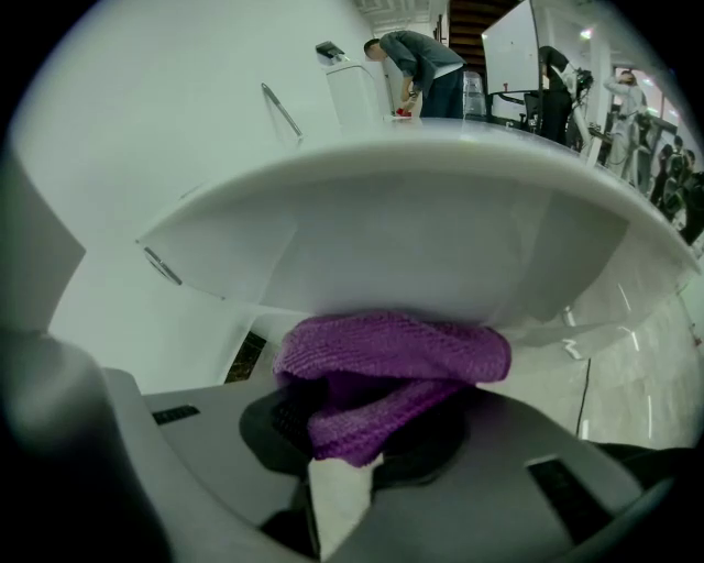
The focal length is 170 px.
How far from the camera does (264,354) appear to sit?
52.6 centimetres

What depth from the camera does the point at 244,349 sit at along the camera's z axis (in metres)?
0.47

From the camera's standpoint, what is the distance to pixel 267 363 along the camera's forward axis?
0.50 metres

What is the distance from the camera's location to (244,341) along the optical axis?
1.560ft

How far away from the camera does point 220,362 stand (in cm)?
40.4

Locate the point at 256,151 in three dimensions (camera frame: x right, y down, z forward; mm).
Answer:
(-337, -458, 435)

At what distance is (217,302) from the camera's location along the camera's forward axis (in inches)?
15.93

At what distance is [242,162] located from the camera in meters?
0.40

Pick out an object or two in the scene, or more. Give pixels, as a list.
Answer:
- purple cloth (391,351)
- toilet (419,221)

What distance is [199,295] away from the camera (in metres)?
0.35
